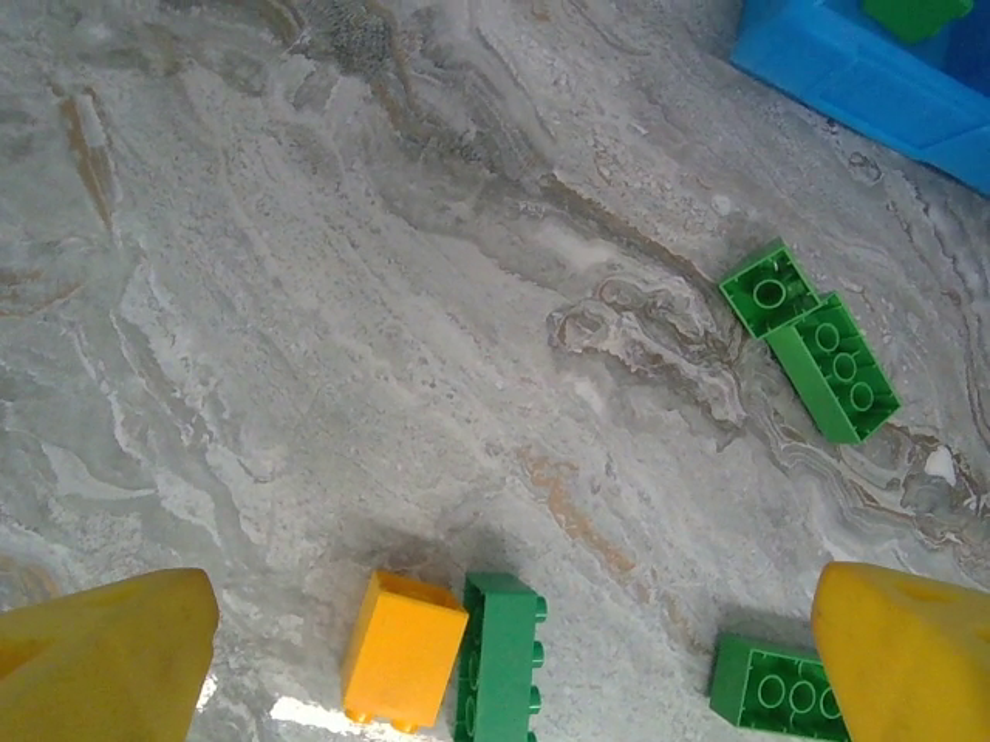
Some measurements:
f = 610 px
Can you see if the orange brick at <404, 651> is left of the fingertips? Yep.
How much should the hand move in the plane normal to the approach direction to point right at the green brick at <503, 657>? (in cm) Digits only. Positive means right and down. -0.2, 10.7
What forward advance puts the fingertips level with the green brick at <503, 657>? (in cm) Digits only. 7.7
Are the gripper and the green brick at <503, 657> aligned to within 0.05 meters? Nope.
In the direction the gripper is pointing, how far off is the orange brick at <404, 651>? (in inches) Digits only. 2.8
